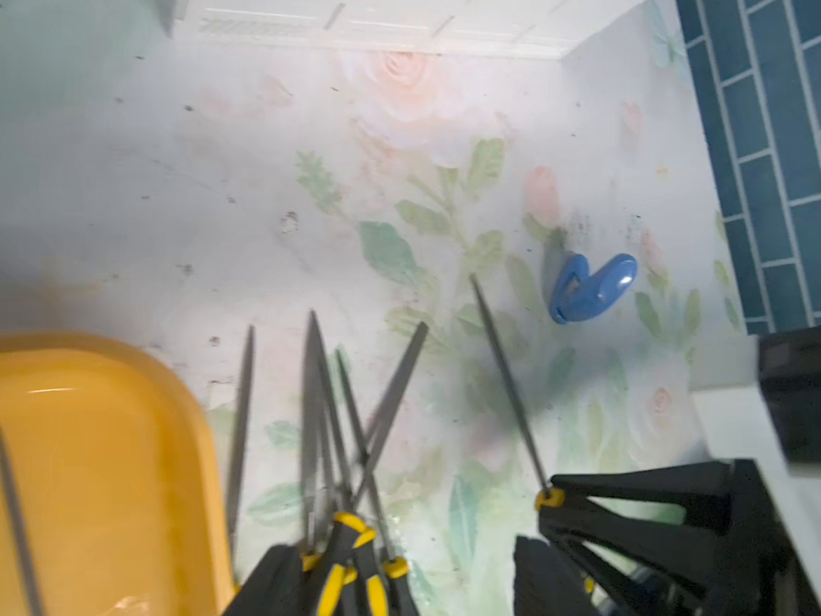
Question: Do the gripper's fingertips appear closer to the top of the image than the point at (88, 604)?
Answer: Yes.

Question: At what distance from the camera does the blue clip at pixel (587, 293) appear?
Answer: Approximately 0.362 meters.

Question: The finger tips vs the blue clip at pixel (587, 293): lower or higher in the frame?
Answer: The finger tips are lower in the frame.

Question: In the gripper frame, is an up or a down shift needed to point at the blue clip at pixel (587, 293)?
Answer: Go down.

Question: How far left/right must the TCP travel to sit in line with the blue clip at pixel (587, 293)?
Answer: Approximately 0.139 meters right.

